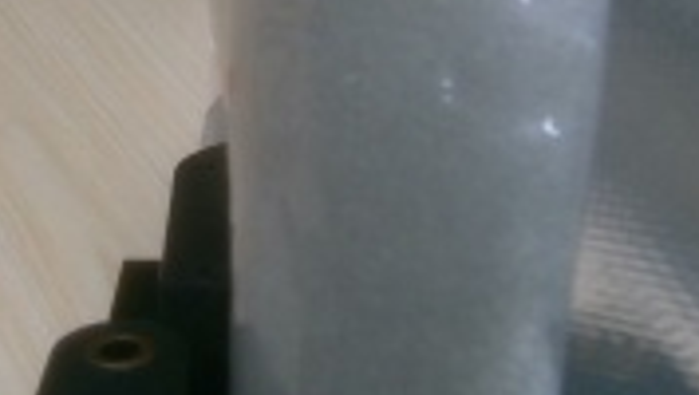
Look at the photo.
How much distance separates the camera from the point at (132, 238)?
29.3 centimeters
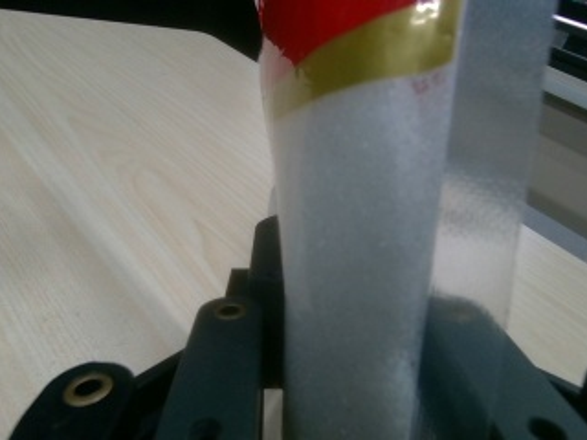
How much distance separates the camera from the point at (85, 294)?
19.5 centimeters
